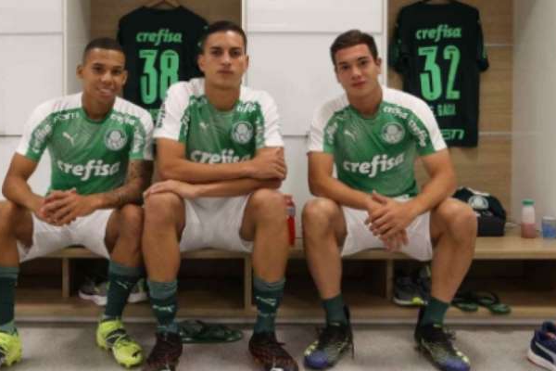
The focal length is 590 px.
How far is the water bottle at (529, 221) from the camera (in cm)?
272.3
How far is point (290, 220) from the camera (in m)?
2.574
